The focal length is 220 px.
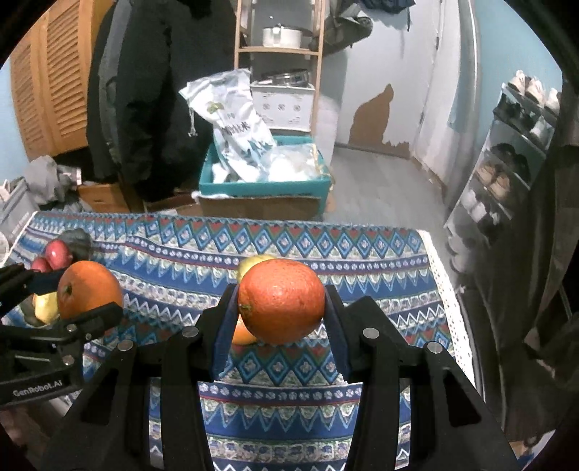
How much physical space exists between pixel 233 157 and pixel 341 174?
90.0 cm

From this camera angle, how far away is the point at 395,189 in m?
1.254

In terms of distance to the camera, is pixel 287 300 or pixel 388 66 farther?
pixel 388 66

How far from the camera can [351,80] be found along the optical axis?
4.004ft

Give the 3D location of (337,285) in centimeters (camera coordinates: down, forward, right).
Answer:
(8.3, 34.6, 9.2)

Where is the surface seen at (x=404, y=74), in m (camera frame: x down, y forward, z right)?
(-1.148, 1.115, 0.896)

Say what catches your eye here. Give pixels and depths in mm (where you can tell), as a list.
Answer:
- pale blue wall (495, 54)
- held round orange fruit (282, 300): 95 mm

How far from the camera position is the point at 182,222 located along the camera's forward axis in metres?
0.394

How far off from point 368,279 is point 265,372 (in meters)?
0.221

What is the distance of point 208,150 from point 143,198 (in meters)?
0.466

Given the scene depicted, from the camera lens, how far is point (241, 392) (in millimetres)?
224

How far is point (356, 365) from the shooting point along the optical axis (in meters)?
0.061

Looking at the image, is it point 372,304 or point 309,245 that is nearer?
point 372,304

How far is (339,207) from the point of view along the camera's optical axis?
1090 mm

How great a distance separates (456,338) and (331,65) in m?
1.117

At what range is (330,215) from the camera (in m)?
1.042

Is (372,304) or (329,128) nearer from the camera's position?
(372,304)

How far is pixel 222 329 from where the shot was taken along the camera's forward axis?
0.078 m
